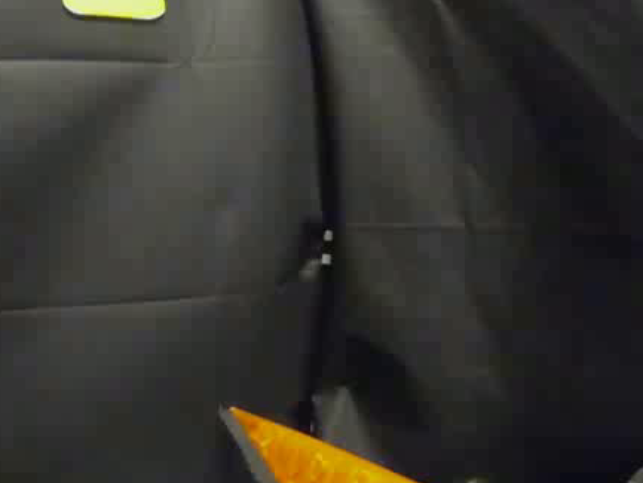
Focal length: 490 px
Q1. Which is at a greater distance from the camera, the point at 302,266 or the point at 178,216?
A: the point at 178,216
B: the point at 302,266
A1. B

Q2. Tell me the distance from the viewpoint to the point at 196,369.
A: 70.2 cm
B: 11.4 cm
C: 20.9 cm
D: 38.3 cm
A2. A

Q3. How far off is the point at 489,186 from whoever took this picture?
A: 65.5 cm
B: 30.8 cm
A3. A

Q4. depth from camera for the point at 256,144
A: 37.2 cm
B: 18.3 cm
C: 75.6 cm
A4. C

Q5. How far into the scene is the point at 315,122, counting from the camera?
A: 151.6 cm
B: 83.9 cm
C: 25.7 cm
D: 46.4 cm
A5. B

